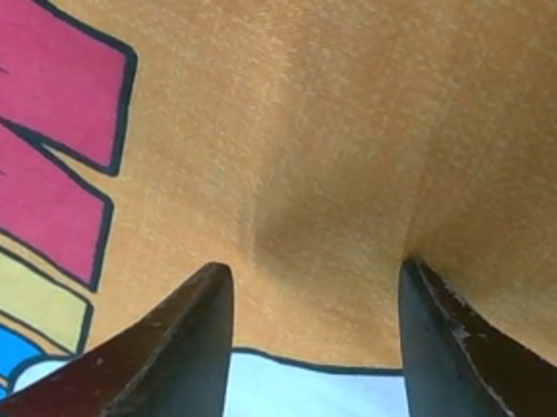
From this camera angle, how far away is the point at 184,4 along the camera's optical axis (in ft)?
0.419

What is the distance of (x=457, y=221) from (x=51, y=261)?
4.11 inches

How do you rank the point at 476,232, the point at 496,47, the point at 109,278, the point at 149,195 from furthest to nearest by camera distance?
the point at 109,278 → the point at 149,195 → the point at 476,232 → the point at 496,47

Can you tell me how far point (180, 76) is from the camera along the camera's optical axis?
137 mm

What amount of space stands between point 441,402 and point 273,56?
0.062 metres

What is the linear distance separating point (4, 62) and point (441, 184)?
0.297 ft

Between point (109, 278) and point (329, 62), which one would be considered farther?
point (109, 278)

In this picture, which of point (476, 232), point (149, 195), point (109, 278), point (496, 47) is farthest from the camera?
point (109, 278)

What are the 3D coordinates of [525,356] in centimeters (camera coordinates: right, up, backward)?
(3.2, -1.9, -9.6)

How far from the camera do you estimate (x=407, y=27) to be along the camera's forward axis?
0.113 m

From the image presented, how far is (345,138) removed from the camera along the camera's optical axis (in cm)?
12.9

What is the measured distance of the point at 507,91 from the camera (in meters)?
0.111

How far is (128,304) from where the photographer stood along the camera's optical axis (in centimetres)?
18.4

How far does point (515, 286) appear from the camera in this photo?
5.19 inches

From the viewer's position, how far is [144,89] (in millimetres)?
143

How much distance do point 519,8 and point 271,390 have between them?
0.111 m

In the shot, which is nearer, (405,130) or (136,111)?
(405,130)

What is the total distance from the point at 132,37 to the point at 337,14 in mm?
41

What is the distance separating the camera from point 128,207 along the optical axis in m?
0.164

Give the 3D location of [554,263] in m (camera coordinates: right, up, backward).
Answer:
(0.047, -0.009, -0.125)

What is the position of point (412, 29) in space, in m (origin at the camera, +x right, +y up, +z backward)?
(0.020, 0.027, -0.112)

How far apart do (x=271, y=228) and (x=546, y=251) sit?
0.052m

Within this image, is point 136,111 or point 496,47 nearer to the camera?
point 496,47
